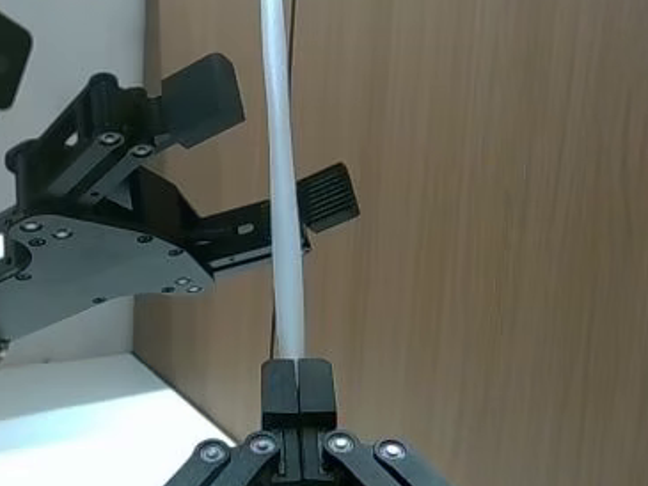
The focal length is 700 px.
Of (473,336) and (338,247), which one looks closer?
(473,336)

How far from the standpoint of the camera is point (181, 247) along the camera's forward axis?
221 mm

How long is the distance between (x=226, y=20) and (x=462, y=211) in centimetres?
38.6

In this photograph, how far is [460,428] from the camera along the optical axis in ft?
1.614

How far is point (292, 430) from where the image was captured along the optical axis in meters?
0.146

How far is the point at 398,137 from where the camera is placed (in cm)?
52.9

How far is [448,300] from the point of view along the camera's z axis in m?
0.495

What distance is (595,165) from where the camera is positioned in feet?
1.318

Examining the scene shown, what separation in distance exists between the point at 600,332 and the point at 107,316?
2.405 ft

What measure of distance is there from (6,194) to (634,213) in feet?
2.417

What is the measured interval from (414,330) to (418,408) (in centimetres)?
5.7

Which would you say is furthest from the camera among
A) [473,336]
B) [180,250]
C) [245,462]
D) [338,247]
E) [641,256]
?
[338,247]

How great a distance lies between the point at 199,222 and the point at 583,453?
28.7cm

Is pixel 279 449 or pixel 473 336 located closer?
pixel 279 449

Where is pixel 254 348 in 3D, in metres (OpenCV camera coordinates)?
(-0.072, 0.108, 0.716)

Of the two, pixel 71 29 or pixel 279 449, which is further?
pixel 71 29

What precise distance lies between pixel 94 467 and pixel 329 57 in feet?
1.483

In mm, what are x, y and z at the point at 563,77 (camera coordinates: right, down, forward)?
(137, -96, 415)

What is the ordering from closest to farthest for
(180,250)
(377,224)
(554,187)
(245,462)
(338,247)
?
(245,462)
(180,250)
(554,187)
(377,224)
(338,247)

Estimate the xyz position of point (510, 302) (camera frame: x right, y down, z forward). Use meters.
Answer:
(0.116, 0.037, 0.453)

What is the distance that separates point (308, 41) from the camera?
612 mm

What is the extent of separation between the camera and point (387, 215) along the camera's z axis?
54.2 centimetres

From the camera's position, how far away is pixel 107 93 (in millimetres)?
168
